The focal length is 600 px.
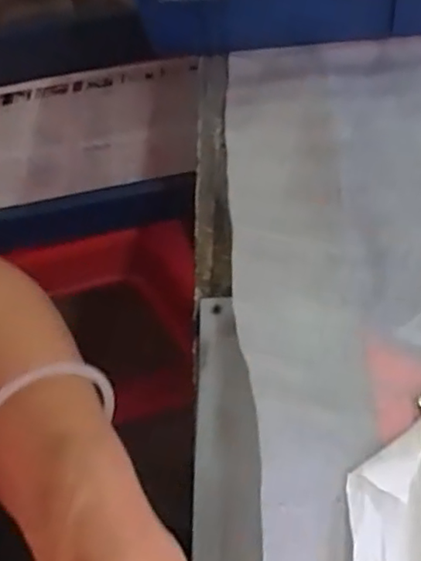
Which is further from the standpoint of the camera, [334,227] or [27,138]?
[27,138]

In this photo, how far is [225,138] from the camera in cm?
44.5

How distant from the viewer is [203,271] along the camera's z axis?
15.51 inches

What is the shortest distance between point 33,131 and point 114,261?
195mm

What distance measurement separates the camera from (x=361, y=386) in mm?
322

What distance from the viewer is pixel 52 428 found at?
0.26 meters

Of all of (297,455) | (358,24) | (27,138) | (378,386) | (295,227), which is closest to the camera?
(297,455)

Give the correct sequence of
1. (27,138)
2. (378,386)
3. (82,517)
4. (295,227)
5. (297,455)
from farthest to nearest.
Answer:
(27,138) > (295,227) > (378,386) > (297,455) > (82,517)

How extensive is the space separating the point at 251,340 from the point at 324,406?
5.1 cm

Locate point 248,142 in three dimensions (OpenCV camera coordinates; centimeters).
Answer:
(2.9, -10.2, 43.6)

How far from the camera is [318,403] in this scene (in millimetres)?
311

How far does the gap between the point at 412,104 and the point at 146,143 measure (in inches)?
13.53

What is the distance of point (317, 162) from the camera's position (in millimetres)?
418

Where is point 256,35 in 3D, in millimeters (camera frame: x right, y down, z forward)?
(38, -201, 477)

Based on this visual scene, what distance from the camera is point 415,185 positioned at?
1.290 ft

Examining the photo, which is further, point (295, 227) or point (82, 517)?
point (295, 227)

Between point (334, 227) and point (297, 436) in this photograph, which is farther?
point (334, 227)

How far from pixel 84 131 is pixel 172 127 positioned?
110mm

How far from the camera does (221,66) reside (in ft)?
1.64

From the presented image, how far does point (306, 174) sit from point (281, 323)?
0.419ft

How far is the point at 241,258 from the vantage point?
0.36 m

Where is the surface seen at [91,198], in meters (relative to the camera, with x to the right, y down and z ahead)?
(-0.107, -0.077, 0.570)

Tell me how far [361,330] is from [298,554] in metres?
0.13
